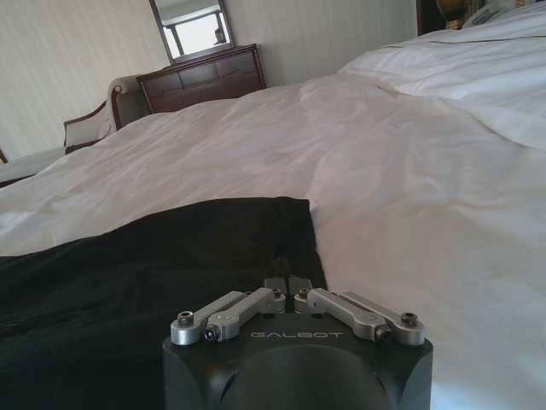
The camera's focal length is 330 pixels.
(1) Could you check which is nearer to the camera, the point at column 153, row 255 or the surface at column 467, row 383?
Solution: surface at column 467, row 383
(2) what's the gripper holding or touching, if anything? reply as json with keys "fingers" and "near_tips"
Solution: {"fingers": "closed together, possibly pinching the edge of the fabric", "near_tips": "black fabric"}
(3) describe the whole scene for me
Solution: this is a bedroom or hotel-like room seen from a low, tilted view over a bed with rumpled white bedding. a dark gripper is in the foreground by a black piece of fabric lying on the bed. behind it are an upholstered chair, a dark wooden piece of furniture and a mirror on a light striped wall.
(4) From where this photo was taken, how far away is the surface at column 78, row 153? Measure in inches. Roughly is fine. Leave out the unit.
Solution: 44
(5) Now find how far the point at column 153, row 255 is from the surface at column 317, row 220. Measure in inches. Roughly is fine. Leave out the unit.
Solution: 7
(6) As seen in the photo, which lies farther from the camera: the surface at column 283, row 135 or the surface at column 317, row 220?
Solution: surface at column 283, row 135
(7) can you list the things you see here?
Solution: there's a bed with white bedding, a black piece of fabric, a gripper, an upholstered chair, a dark wooden piece of furniture and a framed mirror on the wall.
